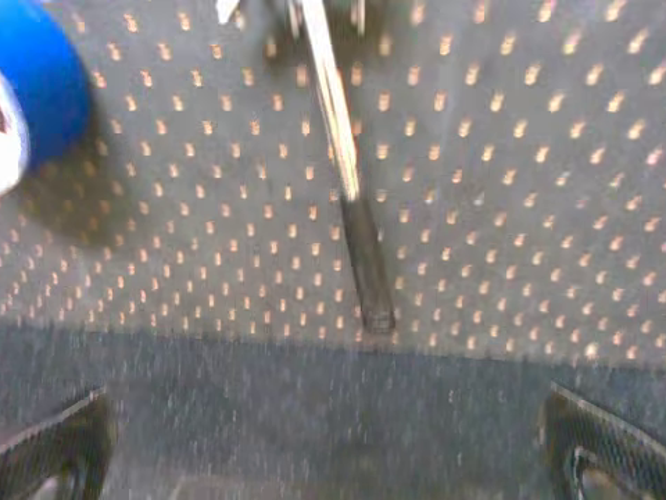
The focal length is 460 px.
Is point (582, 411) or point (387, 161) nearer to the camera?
point (582, 411)

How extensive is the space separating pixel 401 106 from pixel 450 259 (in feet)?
0.319

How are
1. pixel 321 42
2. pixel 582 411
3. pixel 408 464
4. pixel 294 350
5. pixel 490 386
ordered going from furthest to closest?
pixel 294 350 → pixel 490 386 → pixel 408 464 → pixel 321 42 → pixel 582 411

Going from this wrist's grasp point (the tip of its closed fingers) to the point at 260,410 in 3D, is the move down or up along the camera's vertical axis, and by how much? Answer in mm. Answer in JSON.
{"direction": "down", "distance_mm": 74}

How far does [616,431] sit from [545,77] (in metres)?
0.164

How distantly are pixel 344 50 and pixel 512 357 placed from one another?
0.230 meters

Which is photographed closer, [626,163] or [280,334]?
[626,163]

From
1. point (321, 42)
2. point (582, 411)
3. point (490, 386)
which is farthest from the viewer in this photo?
point (490, 386)

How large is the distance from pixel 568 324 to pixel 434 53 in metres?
0.191

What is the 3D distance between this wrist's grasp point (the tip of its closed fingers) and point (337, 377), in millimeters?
220

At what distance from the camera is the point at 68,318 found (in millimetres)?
353

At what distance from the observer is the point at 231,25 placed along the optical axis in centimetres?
20.0

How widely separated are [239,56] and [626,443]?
201mm

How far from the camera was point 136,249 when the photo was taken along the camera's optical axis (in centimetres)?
29.6

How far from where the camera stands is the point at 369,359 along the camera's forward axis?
0.321m

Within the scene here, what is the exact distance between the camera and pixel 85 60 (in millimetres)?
219

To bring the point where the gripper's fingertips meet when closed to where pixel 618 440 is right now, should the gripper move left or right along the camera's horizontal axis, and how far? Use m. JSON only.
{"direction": "right", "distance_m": 0.048}

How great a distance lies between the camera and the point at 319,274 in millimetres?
289

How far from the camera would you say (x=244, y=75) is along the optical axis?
0.213m

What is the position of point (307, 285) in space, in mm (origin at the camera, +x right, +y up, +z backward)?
(-17, -23, -297)

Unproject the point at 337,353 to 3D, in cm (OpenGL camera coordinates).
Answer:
(0.3, -7.4, -32.6)

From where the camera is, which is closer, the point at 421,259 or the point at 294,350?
the point at 421,259

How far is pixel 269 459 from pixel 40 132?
21.4 cm

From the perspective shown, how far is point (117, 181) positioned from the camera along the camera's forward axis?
0.263 meters

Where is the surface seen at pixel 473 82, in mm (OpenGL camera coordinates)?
(62, 74, -202)

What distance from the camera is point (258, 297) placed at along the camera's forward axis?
31.1cm

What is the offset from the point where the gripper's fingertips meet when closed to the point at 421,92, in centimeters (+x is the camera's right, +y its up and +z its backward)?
(4.1, 10.3, -10.9)
